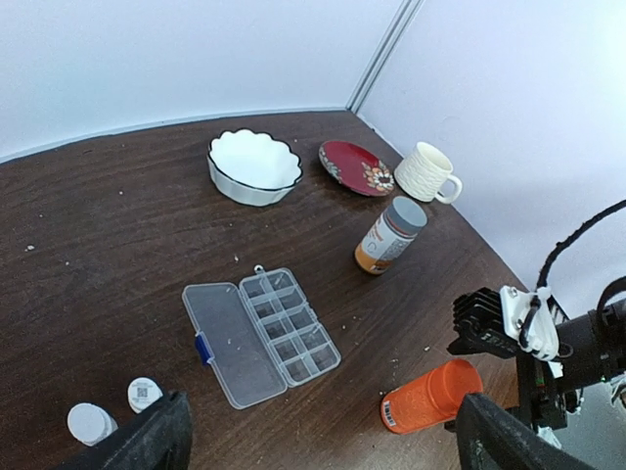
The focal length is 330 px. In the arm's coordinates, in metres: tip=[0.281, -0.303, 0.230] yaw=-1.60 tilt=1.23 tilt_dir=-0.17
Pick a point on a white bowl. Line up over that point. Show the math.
White bowl: at (255, 168)
Spot straight below the gripper: (230, 466)
Error right in the picture ≈ -0.038 m (measured in the arm's xy plane; from this camera angle, the point appears right of the landing spot)
Error up in the picture ≈ 0.397 m
Picture right, in the arm's axes = (cos(yaw), sin(yaw)) = (cos(-1.60), sin(-1.60)) = (-0.029, -1.000)
Picture up, in the arm's axes = (-sin(yaw), cos(yaw)) = (1.000, -0.029)
Move = error right * picture right + error up * picture up = -0.038 * (-0.029, -1.000) + 0.397 * (1.000, -0.029) = (0.398, 0.026) m
Goal = tip + move = (0.281, -0.303) + (0.398, 0.026) = (0.679, -0.277) m
Distance to move = sqrt(0.398^2 + 0.026^2) = 0.399 m
Lined up before moving (within 0.02 m)? 0.399 >= 0.02, so no
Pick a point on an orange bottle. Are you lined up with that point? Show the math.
Orange bottle: at (428, 400)
Spot straight below the gripper: (230, 466)
Error right in the picture ≈ 0.159 m
Error up in the picture ≈ 0.061 m
Picture right, in the arm's axes = (cos(yaw), sin(yaw)) = (cos(-1.60), sin(-1.60)) = (-0.029, -1.000)
Picture up, in the arm's axes = (-sin(yaw), cos(yaw)) = (1.000, -0.029)
Move = error right * picture right + error up * picture up = 0.159 * (-0.029, -1.000) + 0.061 * (1.000, -0.029) = (0.056, -0.161) m
Goal = tip + move = (0.281, -0.303) + (0.056, -0.161) = (0.337, -0.464) m
Distance to move = sqrt(0.056^2 + (-0.161)^2) = 0.170 m
Lined up (within 0.02 m)? 0.170 >= 0.02, so no
